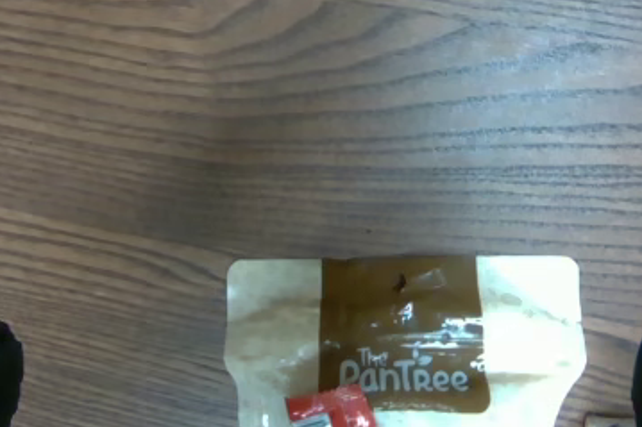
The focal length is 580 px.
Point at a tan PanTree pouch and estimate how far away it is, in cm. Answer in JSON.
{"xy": [439, 329], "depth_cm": 24.8}
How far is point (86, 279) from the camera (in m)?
0.280
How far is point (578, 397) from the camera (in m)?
0.258
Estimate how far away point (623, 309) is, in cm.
25.4
